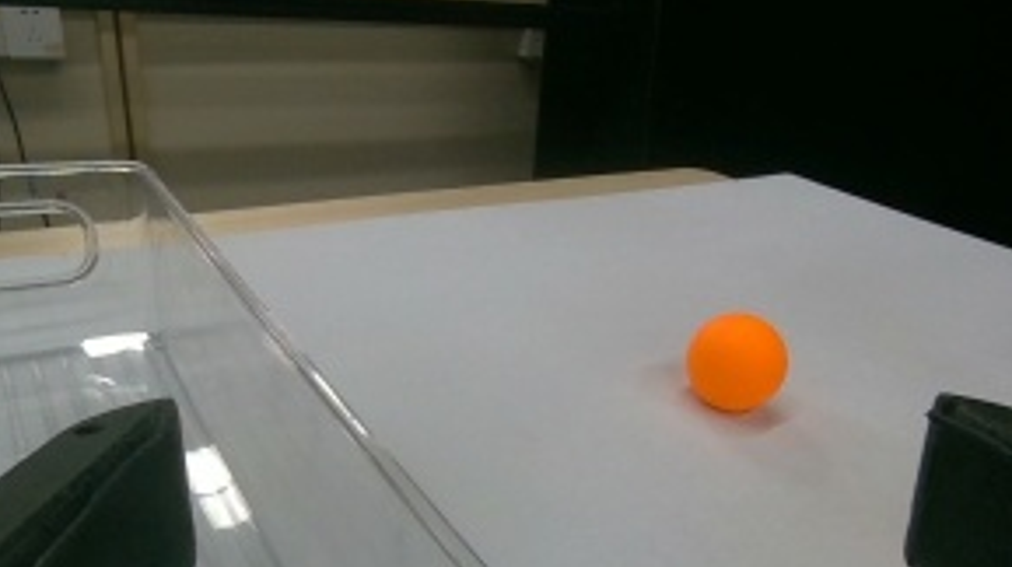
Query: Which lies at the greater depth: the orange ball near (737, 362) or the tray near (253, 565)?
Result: The orange ball.
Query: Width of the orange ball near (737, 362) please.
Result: 4.0 centimeters.
